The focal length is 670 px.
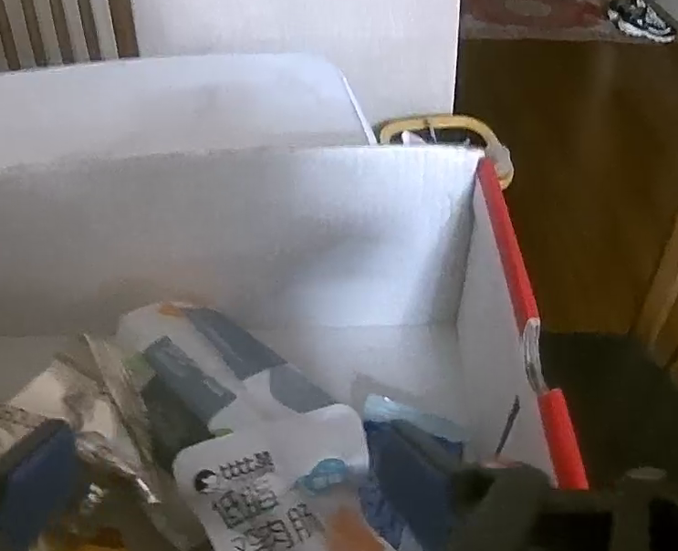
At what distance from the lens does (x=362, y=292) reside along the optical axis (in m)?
0.336

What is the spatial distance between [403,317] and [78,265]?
0.165 meters

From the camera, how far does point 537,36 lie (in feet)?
7.531

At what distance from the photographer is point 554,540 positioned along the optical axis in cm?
8.6

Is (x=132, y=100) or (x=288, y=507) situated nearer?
(x=288, y=507)

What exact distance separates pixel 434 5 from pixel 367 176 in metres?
1.073

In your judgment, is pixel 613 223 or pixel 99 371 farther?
pixel 613 223

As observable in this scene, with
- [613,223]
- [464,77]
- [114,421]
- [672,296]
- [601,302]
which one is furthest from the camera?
[464,77]

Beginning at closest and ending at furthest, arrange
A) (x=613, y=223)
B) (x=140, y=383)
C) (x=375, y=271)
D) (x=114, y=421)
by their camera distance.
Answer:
(x=114, y=421) < (x=140, y=383) < (x=375, y=271) < (x=613, y=223)

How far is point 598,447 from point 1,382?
570mm

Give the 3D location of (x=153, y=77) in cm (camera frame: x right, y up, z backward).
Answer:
(-15.6, 17.2, -55.4)

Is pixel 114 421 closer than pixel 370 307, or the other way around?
pixel 114 421

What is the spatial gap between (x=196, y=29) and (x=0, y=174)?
3.400 ft

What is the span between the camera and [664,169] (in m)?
1.765

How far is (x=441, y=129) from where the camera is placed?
1.356 meters

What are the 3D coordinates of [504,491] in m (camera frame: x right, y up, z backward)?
(0.023, -0.029, -0.089)

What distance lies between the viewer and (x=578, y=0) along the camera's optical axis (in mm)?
2525

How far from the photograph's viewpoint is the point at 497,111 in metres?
1.938

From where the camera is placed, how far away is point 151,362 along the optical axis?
0.268 meters

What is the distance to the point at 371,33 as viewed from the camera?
4.146 ft

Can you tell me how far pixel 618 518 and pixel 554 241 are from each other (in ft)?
5.093

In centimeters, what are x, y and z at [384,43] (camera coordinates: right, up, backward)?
(9.9, 45.3, -128.3)

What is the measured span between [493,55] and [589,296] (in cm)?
110.0
